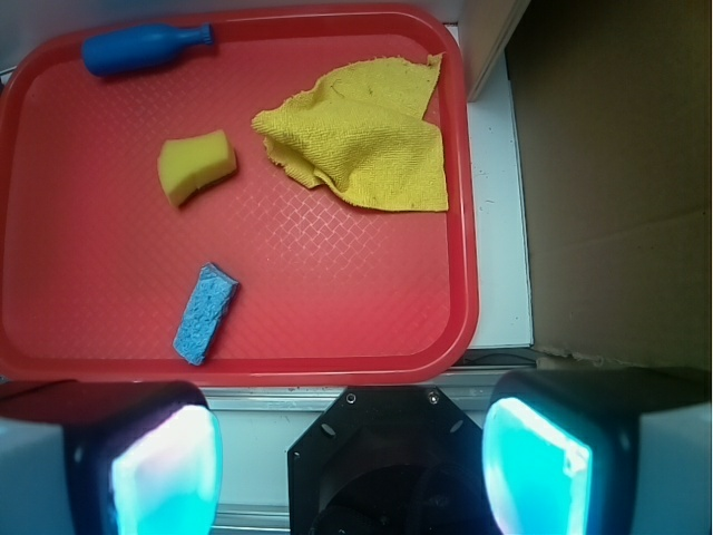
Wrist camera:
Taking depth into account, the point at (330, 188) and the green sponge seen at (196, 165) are 4.0 in apart.
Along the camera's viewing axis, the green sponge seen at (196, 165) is 10.5 in out.
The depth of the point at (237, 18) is 11.6 in.
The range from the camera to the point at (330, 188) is 11.4 in.
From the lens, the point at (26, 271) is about 11.7 in away.
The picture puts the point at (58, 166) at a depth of 12.0 in.
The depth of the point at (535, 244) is 10.8 in.
